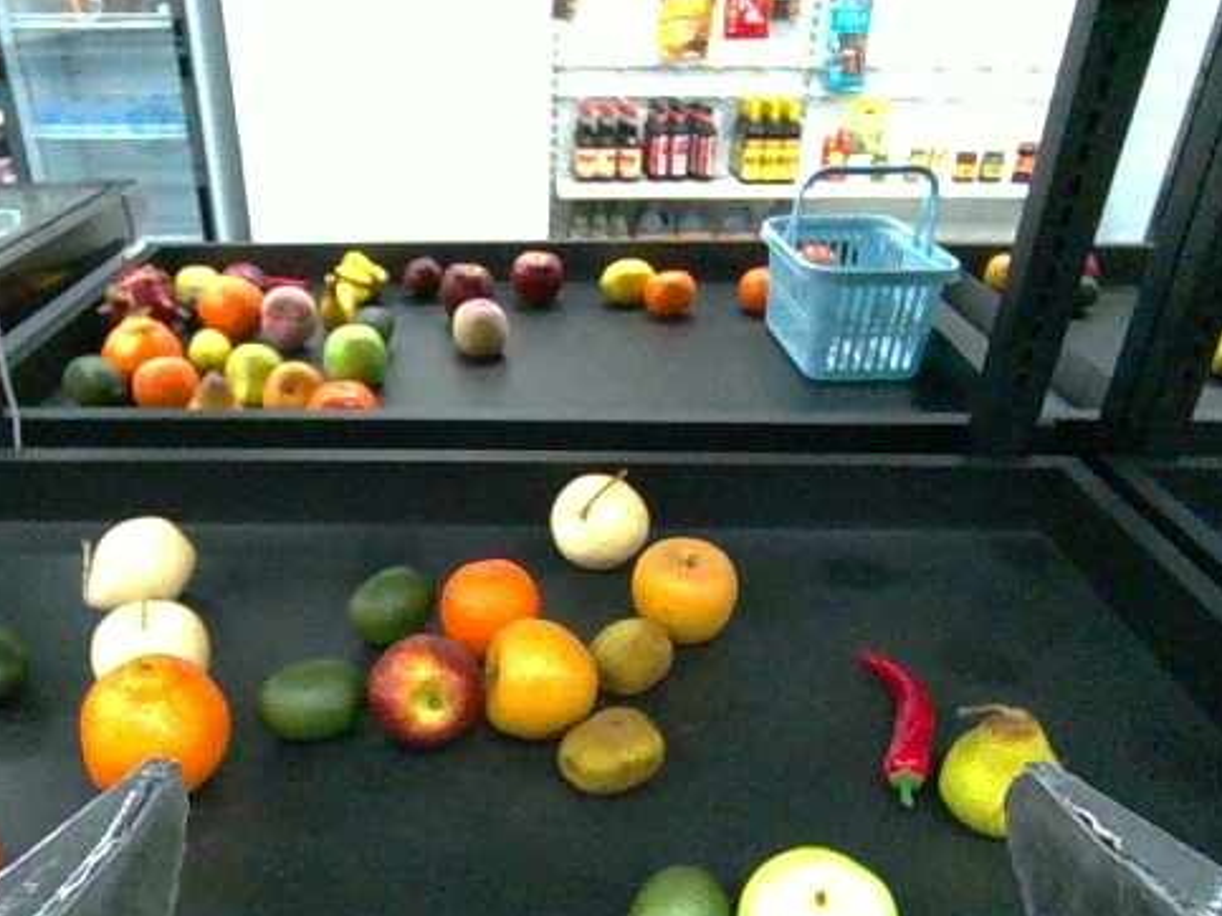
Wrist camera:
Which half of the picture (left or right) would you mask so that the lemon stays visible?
Left.
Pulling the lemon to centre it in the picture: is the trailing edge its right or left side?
Right.
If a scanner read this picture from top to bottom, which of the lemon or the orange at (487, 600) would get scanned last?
The lemon.
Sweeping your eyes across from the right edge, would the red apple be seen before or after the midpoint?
After.
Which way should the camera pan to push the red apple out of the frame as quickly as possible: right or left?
Right.
